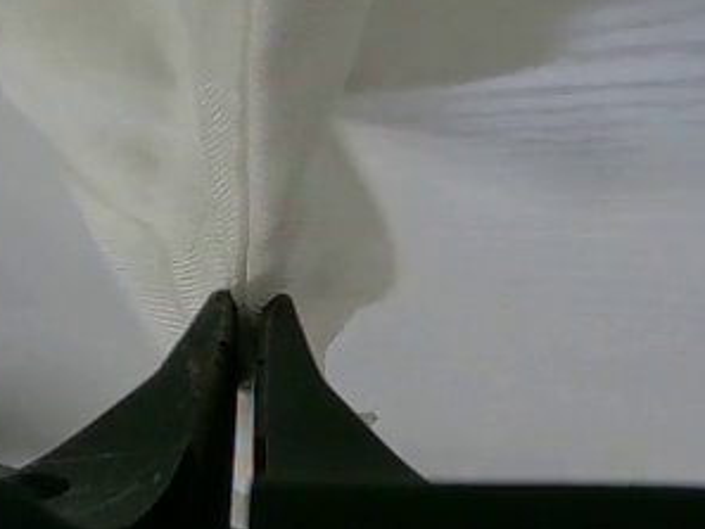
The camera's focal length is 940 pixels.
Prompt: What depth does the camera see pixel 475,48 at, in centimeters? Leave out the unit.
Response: 21.0

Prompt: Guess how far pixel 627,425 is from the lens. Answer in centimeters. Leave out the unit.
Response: 26.1

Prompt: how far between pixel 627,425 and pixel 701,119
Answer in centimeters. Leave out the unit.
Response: 9.9

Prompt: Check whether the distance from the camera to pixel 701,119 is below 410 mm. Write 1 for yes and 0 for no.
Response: 1

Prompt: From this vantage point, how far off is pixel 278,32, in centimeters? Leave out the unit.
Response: 18.0

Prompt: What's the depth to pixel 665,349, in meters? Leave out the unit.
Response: 0.238

